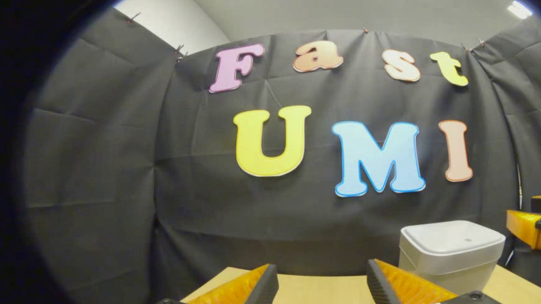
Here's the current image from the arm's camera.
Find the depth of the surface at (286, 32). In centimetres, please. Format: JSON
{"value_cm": 105.5}

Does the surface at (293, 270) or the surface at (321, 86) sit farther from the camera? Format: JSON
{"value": "surface at (321, 86)"}

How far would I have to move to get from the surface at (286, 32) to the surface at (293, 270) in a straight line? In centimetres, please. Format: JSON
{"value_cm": 149.2}

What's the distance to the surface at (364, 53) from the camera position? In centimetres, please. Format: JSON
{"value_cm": 88.3}

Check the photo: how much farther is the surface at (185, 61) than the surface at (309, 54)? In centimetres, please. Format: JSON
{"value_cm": 27.2}

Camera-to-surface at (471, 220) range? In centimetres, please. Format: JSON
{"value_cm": 53.3}

